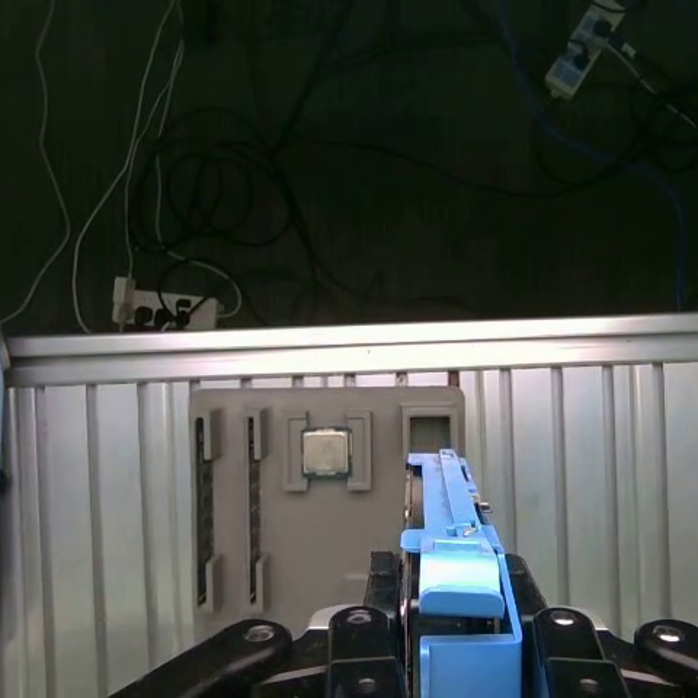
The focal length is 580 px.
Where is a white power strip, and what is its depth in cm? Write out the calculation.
Pixel: (137, 309)
Opposite edges: (114, 300), (215, 320)
Apparent size = sqrt((215 - 114)^2 + (320 - 300)^2) = 103 px
Physical size ≈ 22.1 cm
Distance from the camera = focal length * physical size / apparent size = 580 * 22.1 / 103 = 124.4 cm
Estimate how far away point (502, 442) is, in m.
0.439
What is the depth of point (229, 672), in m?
0.093
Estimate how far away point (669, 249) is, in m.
1.282
